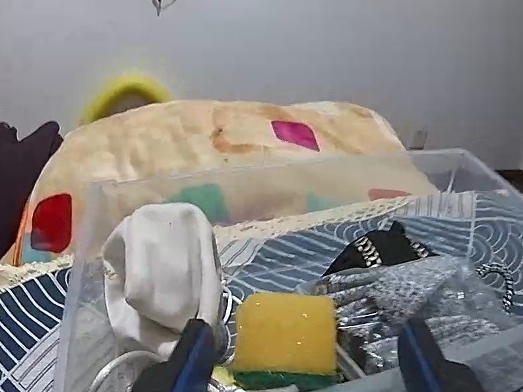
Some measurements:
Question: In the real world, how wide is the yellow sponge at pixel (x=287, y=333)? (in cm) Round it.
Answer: 3 cm

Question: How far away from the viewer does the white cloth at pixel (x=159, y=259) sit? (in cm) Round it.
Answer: 16 cm

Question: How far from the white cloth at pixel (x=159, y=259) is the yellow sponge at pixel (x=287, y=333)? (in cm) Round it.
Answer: 7 cm

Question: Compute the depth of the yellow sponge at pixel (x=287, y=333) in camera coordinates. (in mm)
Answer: 124 mm

